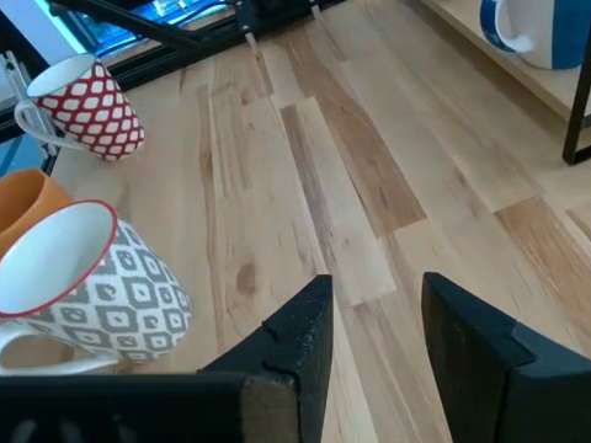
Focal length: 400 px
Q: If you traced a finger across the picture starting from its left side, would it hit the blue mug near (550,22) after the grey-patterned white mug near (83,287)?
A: yes
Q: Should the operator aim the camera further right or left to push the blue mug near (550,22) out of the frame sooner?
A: left
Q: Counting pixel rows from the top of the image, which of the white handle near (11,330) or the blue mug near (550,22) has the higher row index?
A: the white handle
